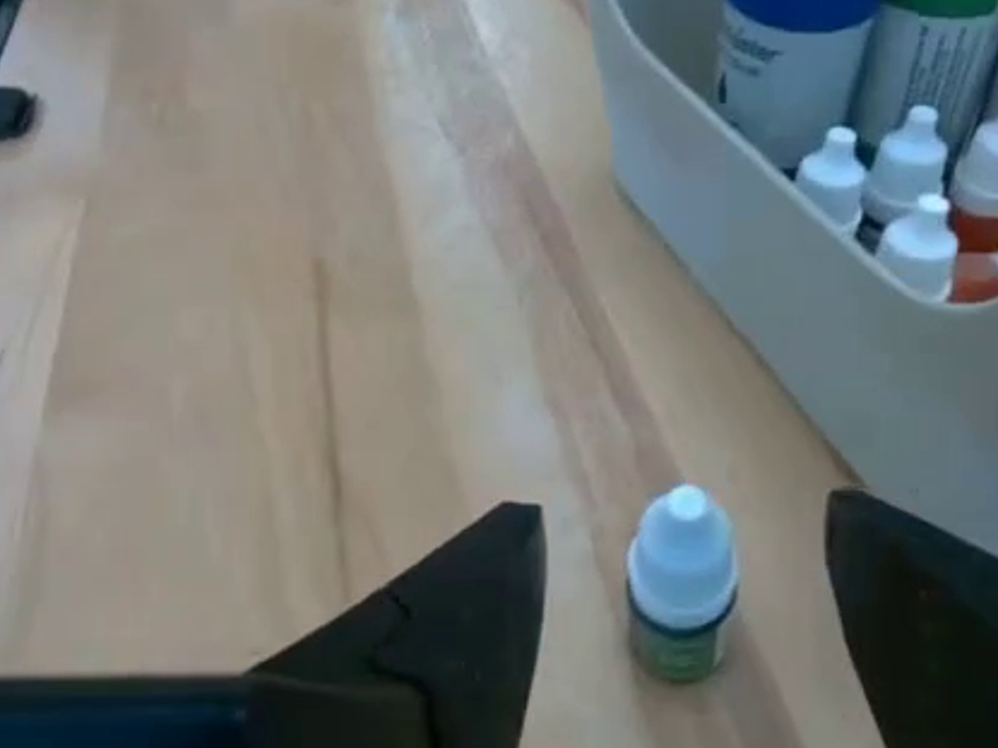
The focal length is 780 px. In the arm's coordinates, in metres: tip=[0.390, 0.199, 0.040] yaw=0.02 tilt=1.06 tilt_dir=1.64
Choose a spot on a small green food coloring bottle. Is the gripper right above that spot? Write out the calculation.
Small green food coloring bottle: at (681, 585)
Spot straight below the gripper: (691, 565)
Offset right in the picture ≈ -0.002 m
Offset up in the picture ≈ -0.002 m
Picture right, in the arm's axes = (cos(yaw), sin(yaw)) = (cos(0.02), sin(0.02)) = (1.000, 0.020)
Picture up, in the arm's axes = (-sin(yaw), cos(yaw)) = (-0.020, 1.000)
Move = offset right × picture right + offset up × picture up = -0.002 × (1.000, 0.020) + (-0.002) × (-0.020, 1.000) = (-0.002, -0.002) m
Target = tip + move = (0.390, 0.199) + (-0.002, -0.002) = (0.388, 0.197) m
Distance to move = √((-0.002)² + (-0.002)²) = 0.003 m
Lined up (within 0.02 m)? 0.003 < 0.02, so yes
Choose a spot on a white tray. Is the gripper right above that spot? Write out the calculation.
White tray: at (996, 407)
Spot straight below the gripper: (691, 565)
Offset right in the picture ≈ 0.049 m
Offset up in the picture ≈ 0.020 m
Picture right, in the arm's axes = (cos(yaw), sin(yaw)) = (cos(0.02), sin(0.02)) = (1.000, 0.020)
Picture up, in the arm's axes = (-sin(yaw), cos(yaw)) = (-0.020, 1.000)
Move = offset right × picture right + offset up × picture up = 0.049 × (1.000, 0.020) + 0.020 × (-0.020, 1.000) = (0.049, 0.021) m
Target = tip + move = (0.390, 0.199) + (0.049, 0.021) = (0.439, 0.220) m
Distance to move = √(0.049² + 0.021²) = 0.053 m
Lined up (within 0.02 m)? 0.053 ≥ 0.02, so no
